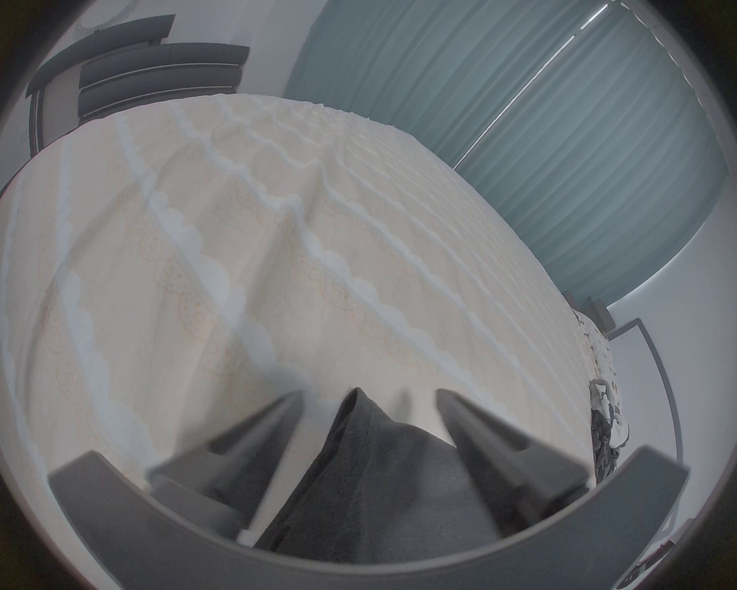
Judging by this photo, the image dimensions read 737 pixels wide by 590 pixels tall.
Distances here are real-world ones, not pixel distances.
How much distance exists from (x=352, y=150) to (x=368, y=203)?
17.5 centimetres

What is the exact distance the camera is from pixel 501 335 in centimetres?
22.1

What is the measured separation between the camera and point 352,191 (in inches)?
8.51

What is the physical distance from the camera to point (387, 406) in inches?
4.27

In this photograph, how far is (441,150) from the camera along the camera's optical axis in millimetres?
1109

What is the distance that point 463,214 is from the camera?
0.418 meters

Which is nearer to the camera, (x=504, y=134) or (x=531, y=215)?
(x=504, y=134)

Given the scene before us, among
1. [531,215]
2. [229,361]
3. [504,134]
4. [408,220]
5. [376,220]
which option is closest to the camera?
[229,361]

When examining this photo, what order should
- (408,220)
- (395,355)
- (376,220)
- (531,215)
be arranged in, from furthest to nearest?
(531,215) > (408,220) > (376,220) > (395,355)

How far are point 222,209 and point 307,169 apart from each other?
10.5cm

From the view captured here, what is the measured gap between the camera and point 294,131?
24.9cm

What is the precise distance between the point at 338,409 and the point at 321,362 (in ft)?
0.088

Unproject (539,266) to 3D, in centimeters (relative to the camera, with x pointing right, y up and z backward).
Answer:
(84.4, 14.3, -78.7)

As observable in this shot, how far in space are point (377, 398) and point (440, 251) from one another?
0.197 m

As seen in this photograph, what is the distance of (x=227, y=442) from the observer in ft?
0.163

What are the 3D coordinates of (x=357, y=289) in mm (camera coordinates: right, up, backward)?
(-8, 4, -143)

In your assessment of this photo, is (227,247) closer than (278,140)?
Yes

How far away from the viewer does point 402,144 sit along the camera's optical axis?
0.571 meters

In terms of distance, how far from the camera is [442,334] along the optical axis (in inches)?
6.47

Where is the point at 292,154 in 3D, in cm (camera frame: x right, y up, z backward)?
(-9.3, 17.4, -20.7)

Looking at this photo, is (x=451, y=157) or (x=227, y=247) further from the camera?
(x=451, y=157)

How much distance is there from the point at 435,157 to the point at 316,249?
3.236 feet

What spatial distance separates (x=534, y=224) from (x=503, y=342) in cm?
142.3
